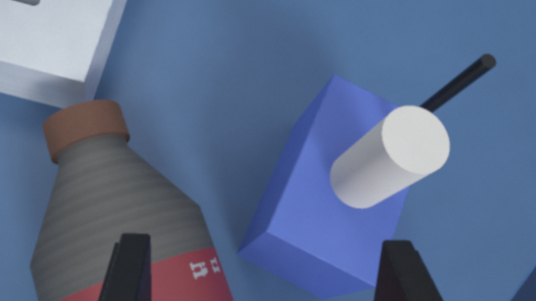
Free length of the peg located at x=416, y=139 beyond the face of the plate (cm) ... 4.5
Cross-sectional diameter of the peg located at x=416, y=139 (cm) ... 2.1
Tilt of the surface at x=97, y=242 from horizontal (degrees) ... 13
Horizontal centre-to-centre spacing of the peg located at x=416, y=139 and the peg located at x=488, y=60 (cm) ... 2.5
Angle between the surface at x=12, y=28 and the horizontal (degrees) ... 0
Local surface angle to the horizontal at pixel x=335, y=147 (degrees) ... 0
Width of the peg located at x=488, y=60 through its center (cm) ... 0.5
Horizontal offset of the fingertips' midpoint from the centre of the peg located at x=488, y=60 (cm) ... 9.2
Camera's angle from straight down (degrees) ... 23
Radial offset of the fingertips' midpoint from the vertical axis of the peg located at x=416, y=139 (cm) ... 6.7
